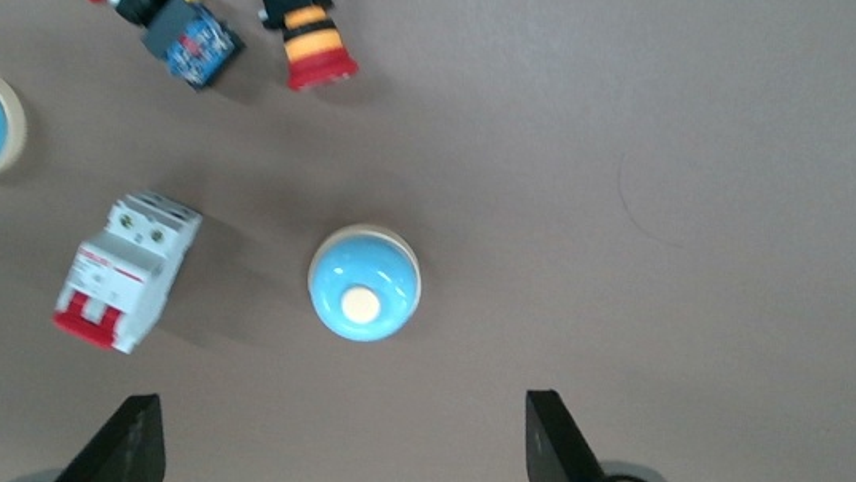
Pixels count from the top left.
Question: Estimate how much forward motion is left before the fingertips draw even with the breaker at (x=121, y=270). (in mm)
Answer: The breaker at (x=121, y=270) is 137 millimetres ahead.

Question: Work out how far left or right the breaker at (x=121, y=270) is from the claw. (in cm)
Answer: It's 11.6 centimetres to the left.

